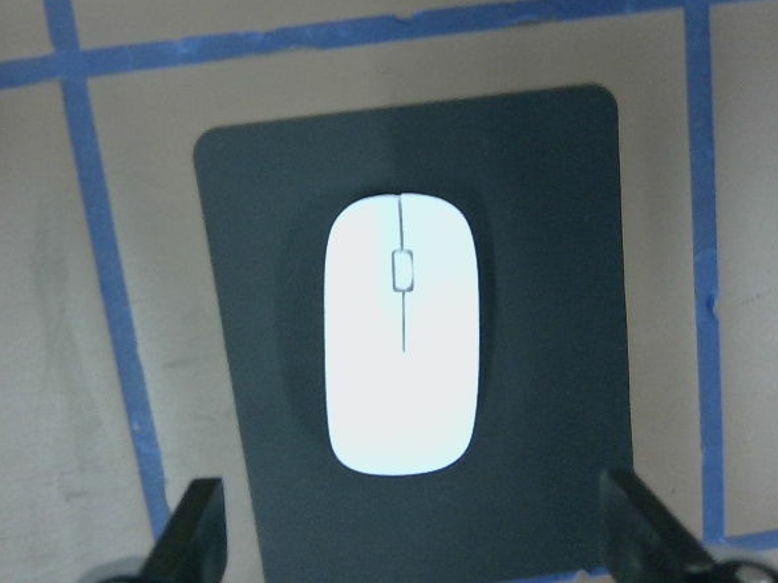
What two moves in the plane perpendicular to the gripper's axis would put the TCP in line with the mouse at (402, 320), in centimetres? Move 0.4 centimetres right and 2.7 centimetres up.
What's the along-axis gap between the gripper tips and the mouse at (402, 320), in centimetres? Roughly 8.2 centimetres ahead of the tips.
